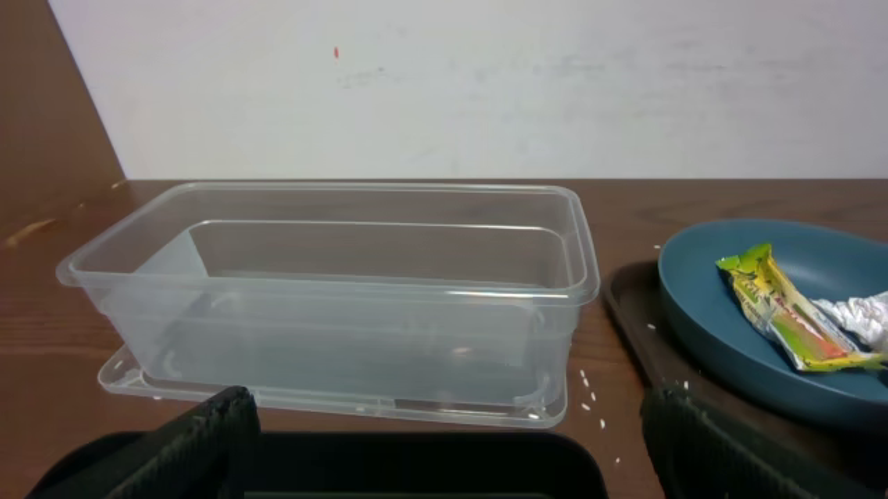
(1) If the brown tray at x=852, y=455 were pushed a little toward the left edge of the frame, would it get farther from the centre?
Options: no | yes
Solution: no
(2) Which border of the frame, left or right, lies nearest the brown tray at x=852, y=455?
Options: right | left
Solution: right
